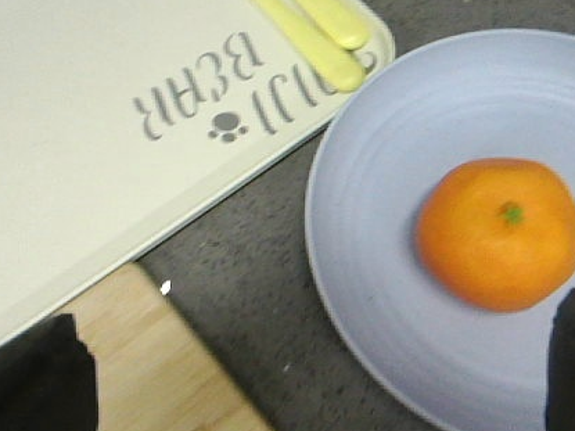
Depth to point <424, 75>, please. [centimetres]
The camera is 35.8cm from point <424, 75>.
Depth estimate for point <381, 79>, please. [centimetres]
34.8cm.
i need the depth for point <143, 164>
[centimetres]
It's roughly 36.9cm from the lens.
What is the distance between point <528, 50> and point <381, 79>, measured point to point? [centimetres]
Approximately 8.4cm.
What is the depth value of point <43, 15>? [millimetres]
I'd estimate 416mm.
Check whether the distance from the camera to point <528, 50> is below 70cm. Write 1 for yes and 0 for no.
1
